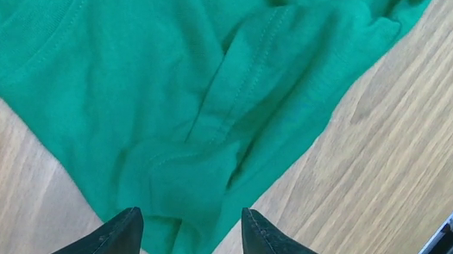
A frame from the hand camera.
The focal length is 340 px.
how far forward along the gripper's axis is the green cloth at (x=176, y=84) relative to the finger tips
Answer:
3.0 in along the approach axis.
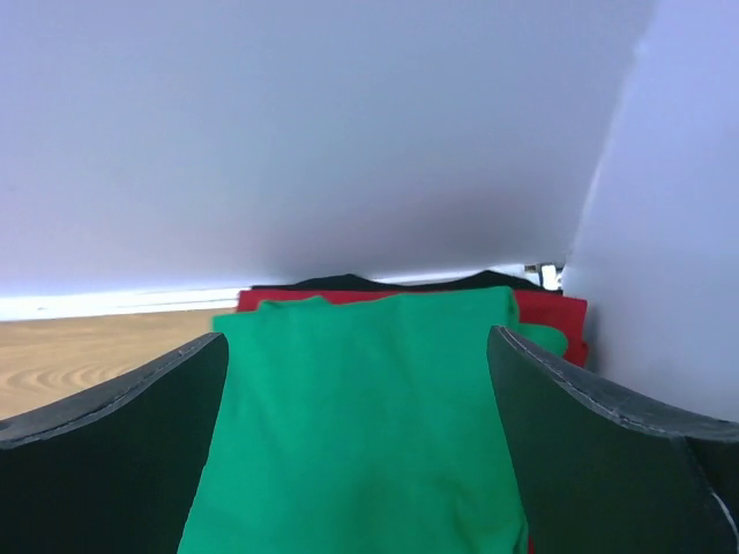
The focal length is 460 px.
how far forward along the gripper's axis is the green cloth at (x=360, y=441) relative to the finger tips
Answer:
0.8 in along the approach axis.
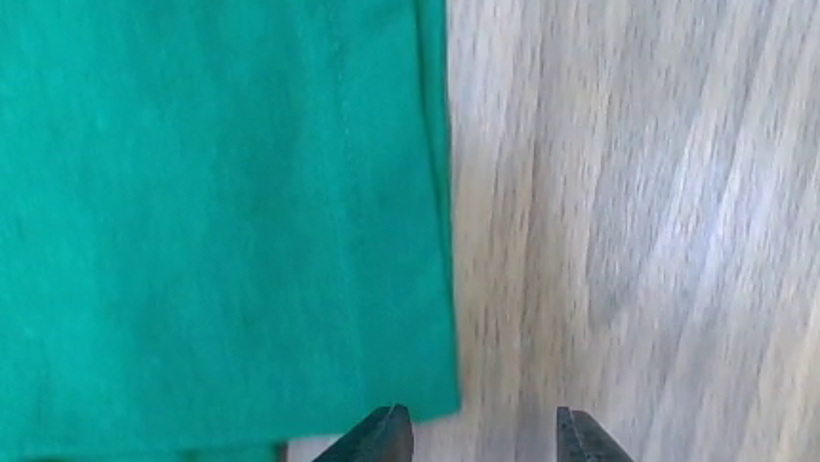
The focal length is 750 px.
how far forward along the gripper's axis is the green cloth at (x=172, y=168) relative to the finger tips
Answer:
1.5 in along the approach axis.
